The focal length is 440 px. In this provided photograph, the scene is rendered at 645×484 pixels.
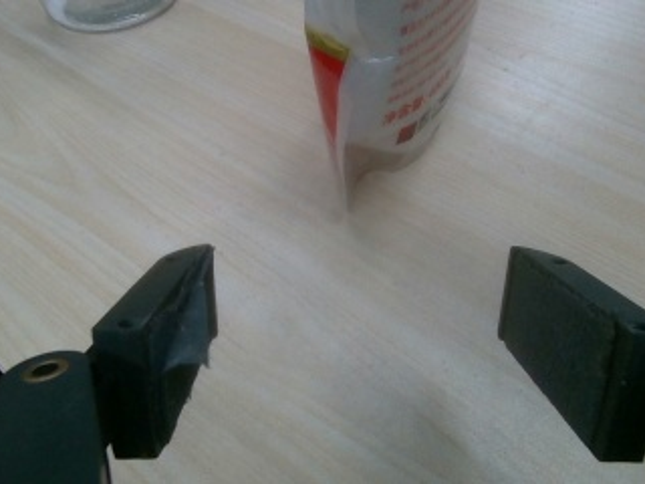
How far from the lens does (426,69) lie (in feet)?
0.448

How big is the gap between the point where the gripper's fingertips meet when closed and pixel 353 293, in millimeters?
42

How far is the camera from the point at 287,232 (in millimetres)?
167

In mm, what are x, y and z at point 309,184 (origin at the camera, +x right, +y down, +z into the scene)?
(-5, -24, 180)

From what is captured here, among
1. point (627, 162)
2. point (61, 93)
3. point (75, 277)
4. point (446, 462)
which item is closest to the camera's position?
point (446, 462)

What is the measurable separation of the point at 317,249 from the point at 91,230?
8.9 cm

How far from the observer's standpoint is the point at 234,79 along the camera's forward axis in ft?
0.713

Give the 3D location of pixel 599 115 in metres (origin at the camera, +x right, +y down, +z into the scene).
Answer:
(0.124, -0.056, 0.196)

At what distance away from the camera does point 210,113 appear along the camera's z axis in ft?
0.669

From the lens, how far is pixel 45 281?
0.158 m

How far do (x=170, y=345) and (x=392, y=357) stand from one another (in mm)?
86

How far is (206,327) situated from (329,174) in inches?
4.19

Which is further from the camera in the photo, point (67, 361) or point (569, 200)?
point (569, 200)

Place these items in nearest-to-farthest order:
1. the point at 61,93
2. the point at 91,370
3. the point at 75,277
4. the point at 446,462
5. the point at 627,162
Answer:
the point at 91,370 → the point at 446,462 → the point at 75,277 → the point at 627,162 → the point at 61,93

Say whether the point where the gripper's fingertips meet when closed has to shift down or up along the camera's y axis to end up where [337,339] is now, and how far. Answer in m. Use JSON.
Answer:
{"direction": "down", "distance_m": 0.026}

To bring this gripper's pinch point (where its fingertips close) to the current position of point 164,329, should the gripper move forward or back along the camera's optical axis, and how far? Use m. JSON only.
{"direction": "back", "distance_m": 0.044}

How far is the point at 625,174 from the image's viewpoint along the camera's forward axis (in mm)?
178

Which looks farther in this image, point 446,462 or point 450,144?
point 450,144

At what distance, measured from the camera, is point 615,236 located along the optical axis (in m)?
0.163

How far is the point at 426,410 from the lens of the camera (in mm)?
132

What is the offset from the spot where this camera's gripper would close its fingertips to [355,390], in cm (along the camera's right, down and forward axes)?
(0.3, 3.9, 2.3)

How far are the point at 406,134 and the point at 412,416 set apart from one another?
0.310 ft

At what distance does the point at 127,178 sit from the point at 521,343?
16.1 cm

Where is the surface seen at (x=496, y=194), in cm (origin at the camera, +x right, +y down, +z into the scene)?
(6.9, -1.9, 17.4)

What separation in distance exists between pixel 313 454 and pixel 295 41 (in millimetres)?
200

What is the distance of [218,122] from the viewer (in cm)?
20.1

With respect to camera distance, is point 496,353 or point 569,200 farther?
point 569,200
